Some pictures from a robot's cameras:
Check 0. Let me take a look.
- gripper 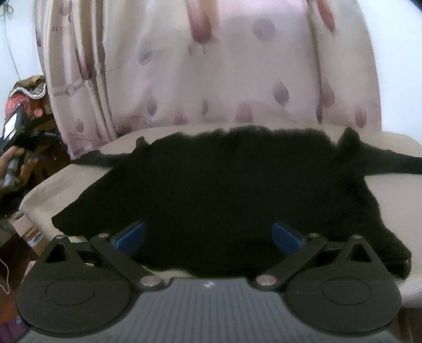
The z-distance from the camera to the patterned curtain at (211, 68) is 60cm.
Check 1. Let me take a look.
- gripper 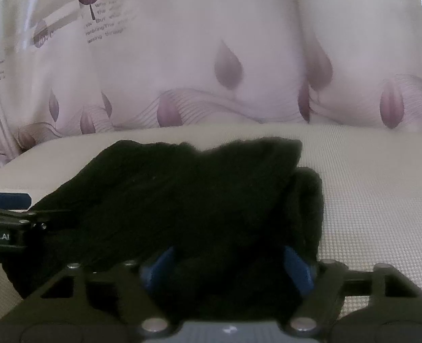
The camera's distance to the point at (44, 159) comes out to 49cm.
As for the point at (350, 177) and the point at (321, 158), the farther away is the point at (321, 158).
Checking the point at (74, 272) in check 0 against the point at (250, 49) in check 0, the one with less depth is the point at (74, 272) in check 0.
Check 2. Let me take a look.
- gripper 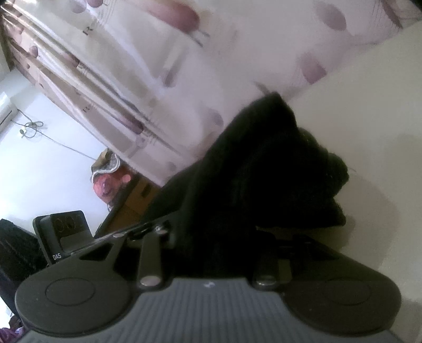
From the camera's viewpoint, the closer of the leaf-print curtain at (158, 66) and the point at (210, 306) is the point at (210, 306).
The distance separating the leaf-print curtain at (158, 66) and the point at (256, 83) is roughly 34cm.
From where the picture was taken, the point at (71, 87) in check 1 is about 55cm away.
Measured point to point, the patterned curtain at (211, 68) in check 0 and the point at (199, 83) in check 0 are 8cm apart.
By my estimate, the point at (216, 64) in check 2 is 50cm from the camera.
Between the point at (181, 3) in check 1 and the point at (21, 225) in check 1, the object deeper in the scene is the point at (181, 3) in check 1.
